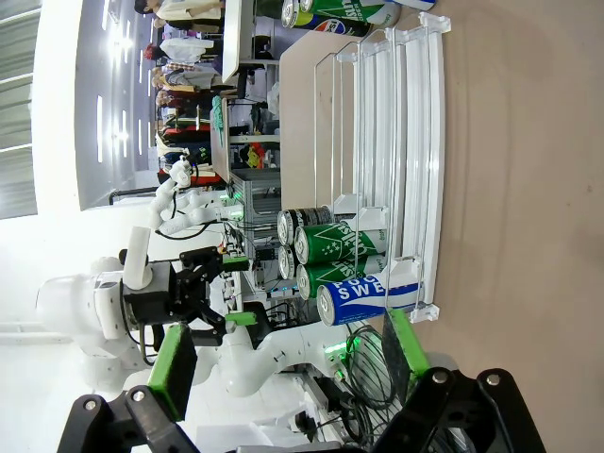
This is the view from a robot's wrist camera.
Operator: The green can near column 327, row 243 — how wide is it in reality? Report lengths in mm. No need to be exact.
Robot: 50mm.
